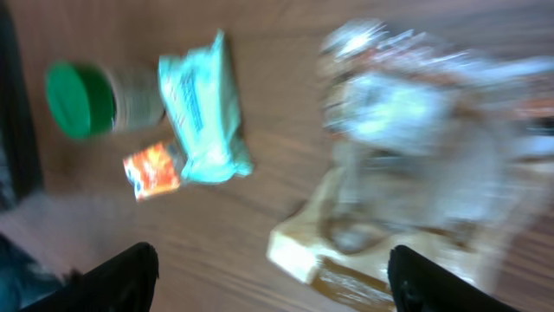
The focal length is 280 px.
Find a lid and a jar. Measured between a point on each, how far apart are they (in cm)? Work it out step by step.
Lid: pixel (80, 94), depth ≈ 23.3 cm
Jar: pixel (105, 100), depth ≈ 24.1 cm
Offset across the image ≈ 1.7 cm
Depth offset = 24.1 − 23.3 = 0.8 cm
Total distance = √(offset across the image² + depth offset²) = √(1.7² + 0.8²) = 1.9 cm
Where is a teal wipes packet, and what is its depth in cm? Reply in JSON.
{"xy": [196, 81], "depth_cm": 24.0}
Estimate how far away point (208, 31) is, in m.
0.257
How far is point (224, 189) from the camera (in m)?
0.294
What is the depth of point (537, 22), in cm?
15.2
